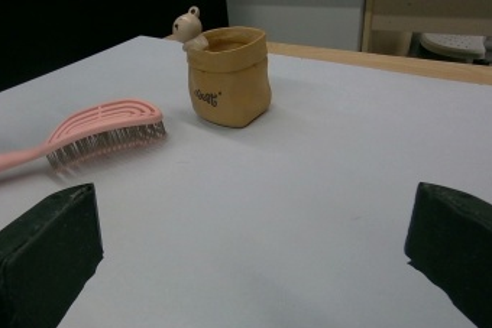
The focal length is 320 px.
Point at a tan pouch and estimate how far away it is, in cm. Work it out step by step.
Location: (229, 90)
Opposite edges: (188, 81), (267, 73)
Size in pixels = sqrt((267 - 188)^2 + (81 - 73)^2) = 79 px
Actual size ≈ 7.7 cm
Distance = focal length * actual size / size in pixels = 320 * 7.7 / 79 = 31.2 cm
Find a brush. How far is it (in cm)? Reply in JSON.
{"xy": [116, 126], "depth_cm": 29.2}
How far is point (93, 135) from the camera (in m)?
0.308
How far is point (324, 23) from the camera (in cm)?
143.5
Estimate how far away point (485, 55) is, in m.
1.573
